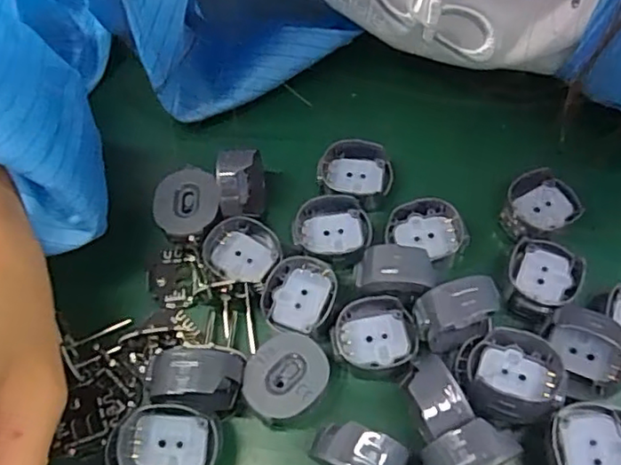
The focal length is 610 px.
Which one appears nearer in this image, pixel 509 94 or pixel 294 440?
pixel 294 440

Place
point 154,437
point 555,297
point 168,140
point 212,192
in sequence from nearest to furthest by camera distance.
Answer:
point 154,437 → point 555,297 → point 212,192 → point 168,140

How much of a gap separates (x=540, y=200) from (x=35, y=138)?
172 millimetres

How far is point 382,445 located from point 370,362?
33 millimetres

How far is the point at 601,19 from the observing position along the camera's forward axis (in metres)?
0.176

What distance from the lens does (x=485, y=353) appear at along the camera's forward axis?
7.47 inches

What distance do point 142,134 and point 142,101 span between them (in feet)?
0.050

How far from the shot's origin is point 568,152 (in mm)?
256

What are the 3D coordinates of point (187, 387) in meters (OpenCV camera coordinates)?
(-0.036, 0.046, 0.183)

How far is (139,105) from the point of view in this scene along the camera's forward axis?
10.76 inches

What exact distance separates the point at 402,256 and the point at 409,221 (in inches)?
1.09

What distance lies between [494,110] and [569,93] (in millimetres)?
32

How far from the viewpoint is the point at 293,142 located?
0.899ft

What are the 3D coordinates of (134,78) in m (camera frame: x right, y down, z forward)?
(-0.078, -0.069, 0.275)

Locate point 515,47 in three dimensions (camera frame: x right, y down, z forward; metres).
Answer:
(0.072, -0.065, 0.211)

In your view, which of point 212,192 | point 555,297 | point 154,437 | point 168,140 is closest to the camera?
point 154,437

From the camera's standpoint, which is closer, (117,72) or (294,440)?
(294,440)

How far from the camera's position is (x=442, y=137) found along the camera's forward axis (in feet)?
0.902

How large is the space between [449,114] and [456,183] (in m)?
0.032

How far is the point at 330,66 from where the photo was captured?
27.5cm

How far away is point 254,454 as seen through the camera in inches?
8.02

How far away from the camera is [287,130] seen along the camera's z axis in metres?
0.274

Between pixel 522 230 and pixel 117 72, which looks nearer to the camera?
pixel 522 230
